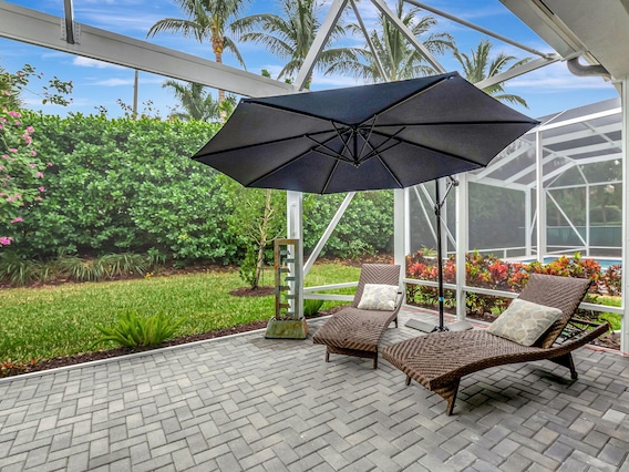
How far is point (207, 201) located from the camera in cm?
713

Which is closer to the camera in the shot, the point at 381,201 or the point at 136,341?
the point at 136,341

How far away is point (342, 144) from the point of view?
3.55 metres

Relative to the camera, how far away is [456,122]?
2463 mm

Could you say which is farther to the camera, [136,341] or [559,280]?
[136,341]

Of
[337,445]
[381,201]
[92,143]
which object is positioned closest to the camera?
[337,445]

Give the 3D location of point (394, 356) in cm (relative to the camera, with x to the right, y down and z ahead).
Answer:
(83, 123, 327)

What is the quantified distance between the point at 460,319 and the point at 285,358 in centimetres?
329

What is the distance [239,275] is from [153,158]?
295cm

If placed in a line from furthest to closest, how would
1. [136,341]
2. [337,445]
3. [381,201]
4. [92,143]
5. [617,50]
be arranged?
[381,201] > [92,143] > [136,341] > [617,50] > [337,445]

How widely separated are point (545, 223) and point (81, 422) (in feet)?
21.5

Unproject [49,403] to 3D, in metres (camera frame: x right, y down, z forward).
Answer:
(-2.60, 1.65, 3.30)

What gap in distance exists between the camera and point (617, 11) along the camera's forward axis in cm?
249

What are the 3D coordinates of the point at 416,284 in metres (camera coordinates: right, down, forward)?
(2.11, 0.99, 6.52)

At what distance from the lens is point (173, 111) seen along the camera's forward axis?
7.76 metres

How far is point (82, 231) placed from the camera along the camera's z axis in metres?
5.84

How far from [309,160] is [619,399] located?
151 inches

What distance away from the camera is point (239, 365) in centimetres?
407

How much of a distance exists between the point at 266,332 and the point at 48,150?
15.7 ft

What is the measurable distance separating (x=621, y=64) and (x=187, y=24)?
22.0 feet

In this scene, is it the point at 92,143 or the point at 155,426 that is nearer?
the point at 155,426

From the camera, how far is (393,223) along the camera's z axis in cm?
712

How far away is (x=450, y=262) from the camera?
6.04 metres
